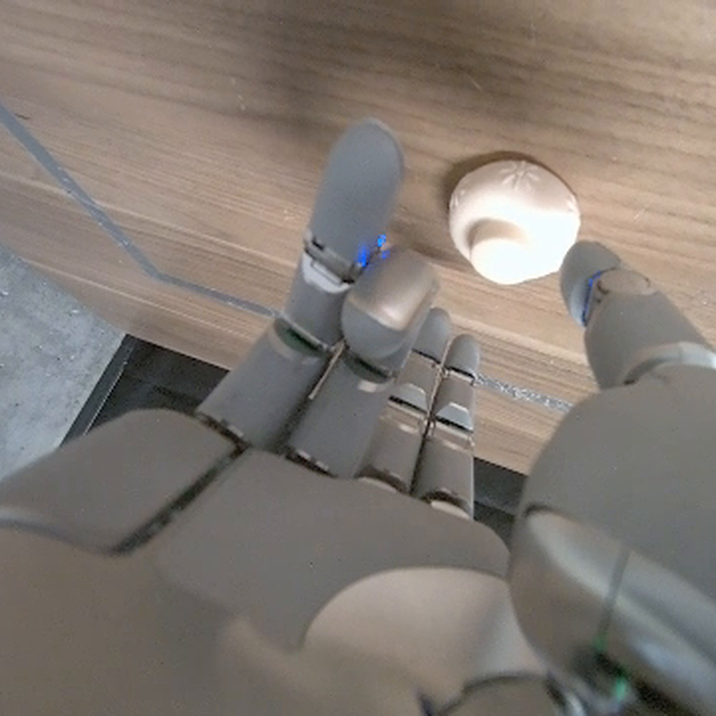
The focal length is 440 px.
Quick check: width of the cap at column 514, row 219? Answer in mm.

46 mm

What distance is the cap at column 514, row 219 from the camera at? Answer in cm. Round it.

16 cm

